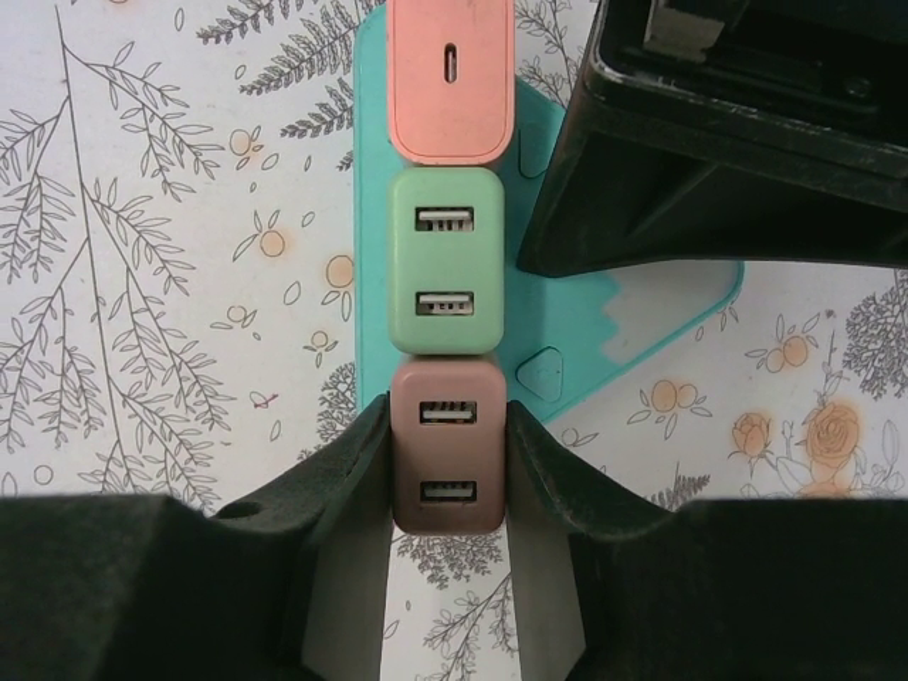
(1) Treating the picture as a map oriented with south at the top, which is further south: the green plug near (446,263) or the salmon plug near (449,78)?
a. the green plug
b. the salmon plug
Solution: b
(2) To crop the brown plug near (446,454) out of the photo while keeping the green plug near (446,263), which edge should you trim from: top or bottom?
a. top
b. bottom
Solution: b
